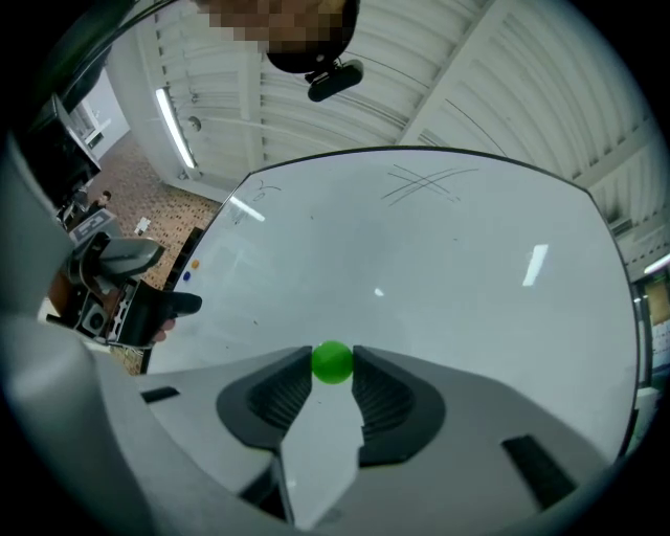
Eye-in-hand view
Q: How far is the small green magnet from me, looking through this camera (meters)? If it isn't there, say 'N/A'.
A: approximately 0.103 m
